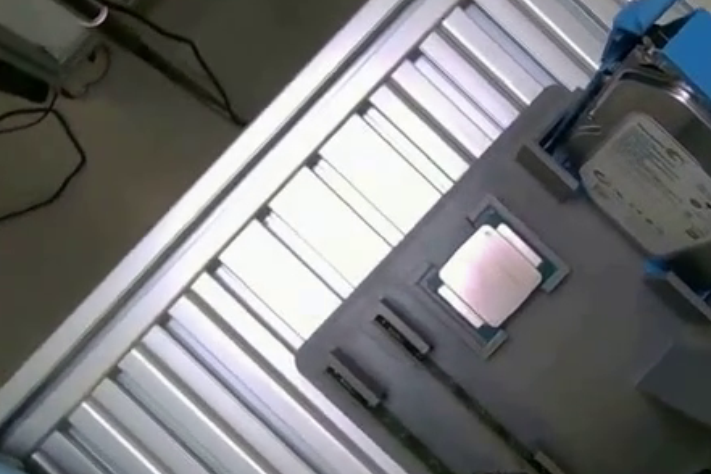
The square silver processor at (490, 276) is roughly 2 inches across.
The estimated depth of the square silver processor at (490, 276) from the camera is 13 inches.
